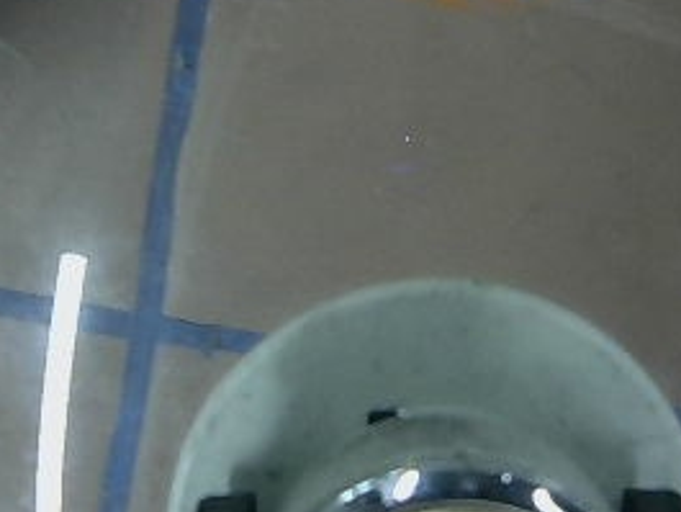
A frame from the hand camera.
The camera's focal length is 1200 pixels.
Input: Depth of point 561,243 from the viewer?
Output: Roughly 409 mm
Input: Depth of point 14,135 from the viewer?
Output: Roughly 364 mm
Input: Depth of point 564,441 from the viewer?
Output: Roughly 152 mm
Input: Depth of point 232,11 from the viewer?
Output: Roughly 373 mm
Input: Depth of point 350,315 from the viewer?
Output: Roughly 154 mm
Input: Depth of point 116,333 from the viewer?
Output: Roughly 403 mm
